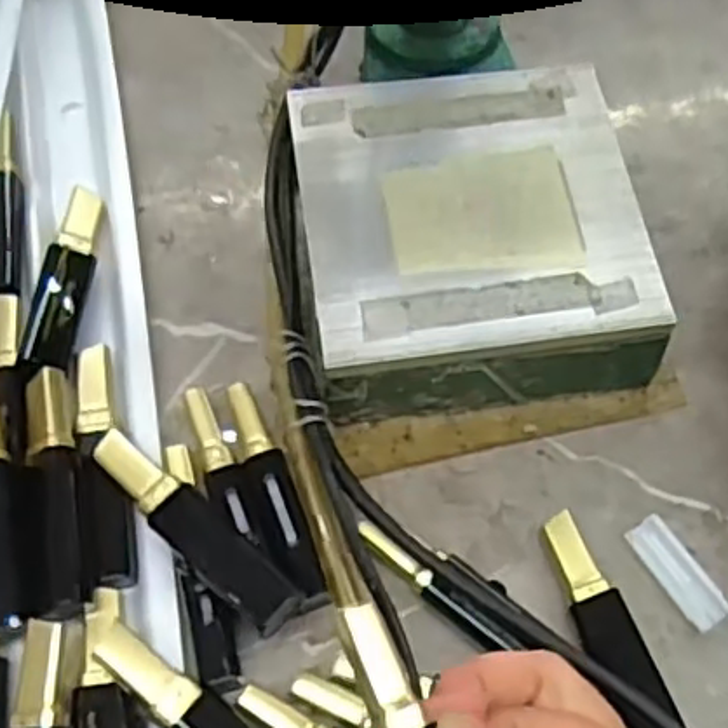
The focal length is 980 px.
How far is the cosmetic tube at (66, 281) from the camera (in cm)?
36.6
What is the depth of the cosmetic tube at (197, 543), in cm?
31.7
